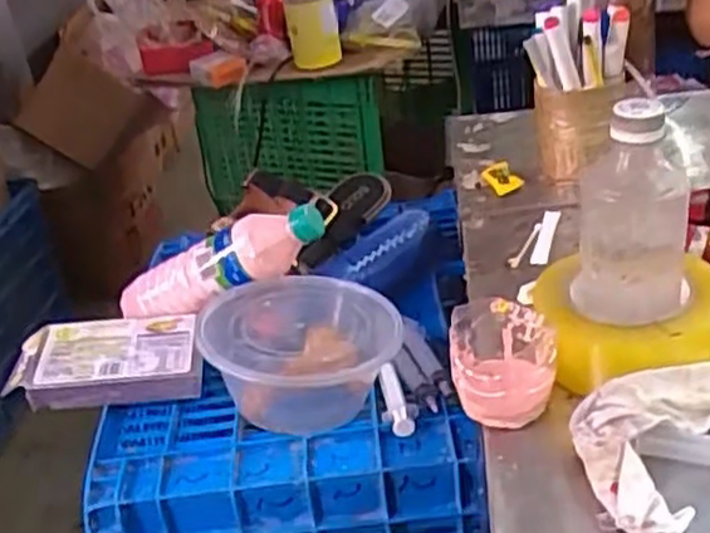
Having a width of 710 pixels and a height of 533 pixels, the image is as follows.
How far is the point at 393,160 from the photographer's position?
1913 millimetres

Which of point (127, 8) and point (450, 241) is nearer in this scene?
point (450, 241)

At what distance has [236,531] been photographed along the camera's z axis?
70.6cm

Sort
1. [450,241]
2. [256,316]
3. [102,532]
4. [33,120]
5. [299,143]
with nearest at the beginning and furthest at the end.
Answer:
1. [102,532]
2. [256,316]
3. [450,241]
4. [299,143]
5. [33,120]

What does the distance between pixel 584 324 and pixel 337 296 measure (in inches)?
11.61

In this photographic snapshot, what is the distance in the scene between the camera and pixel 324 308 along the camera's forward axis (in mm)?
784

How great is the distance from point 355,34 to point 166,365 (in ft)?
3.13

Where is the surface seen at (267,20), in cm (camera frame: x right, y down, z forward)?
(-17.0, -47.6, 167.8)

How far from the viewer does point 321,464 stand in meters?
0.70

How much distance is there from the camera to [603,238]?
53.5 centimetres

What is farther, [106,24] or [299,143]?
[106,24]

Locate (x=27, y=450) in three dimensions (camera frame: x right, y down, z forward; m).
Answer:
(-0.656, 0.368, 1.738)

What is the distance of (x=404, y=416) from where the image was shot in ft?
2.31

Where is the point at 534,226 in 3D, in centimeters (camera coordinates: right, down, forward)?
(16.1, -3.5, 77.2)

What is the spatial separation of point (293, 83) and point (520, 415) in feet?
3.67

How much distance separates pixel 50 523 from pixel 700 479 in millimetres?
1384

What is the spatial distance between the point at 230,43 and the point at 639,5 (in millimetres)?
988

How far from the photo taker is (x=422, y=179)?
184.7cm

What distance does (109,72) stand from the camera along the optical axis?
2.46 m

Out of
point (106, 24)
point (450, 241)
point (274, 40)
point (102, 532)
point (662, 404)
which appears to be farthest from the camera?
point (106, 24)

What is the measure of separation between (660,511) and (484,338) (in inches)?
6.60

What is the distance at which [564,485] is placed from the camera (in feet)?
1.64

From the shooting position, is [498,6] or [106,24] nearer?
[498,6]
